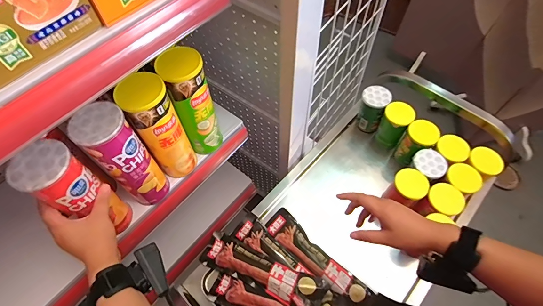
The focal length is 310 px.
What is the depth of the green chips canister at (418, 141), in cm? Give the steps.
Opposite edges: (396, 160), (434, 123)
True span ≈ 13.1 cm
Span in the image = √((434 - 396)² + (160 - 123)²) = 53 px
Depth = focal length × true span / span in the image = 310 × 13.1 / 53 = 76.6 cm
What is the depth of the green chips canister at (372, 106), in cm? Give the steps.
Opposite edges: (382, 86), (359, 129)
True span ≈ 13.2 cm
Span in the image = √((382 - 359)² + (129 - 86)²) = 49 px
Depth = focal length × true span / span in the image = 310 × 13.2 / 49 = 83.5 cm
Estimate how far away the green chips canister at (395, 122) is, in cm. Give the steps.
Opposite edges: (407, 103), (378, 142)
True span ≈ 12.2 cm
Span in the image = √((407 - 378)² + (142 - 103)²) = 49 px
Depth = focal length × true span / span in the image = 310 × 12.2 / 49 = 77.2 cm
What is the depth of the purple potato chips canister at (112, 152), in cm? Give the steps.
Opposite edges: (79, 109), (168, 192)
True span ≈ 19.4 cm
Span in the image = √((168 - 79)² + (192 - 109)²) = 122 px
Depth = focal length × true span / span in the image = 310 × 19.4 / 122 = 49.3 cm
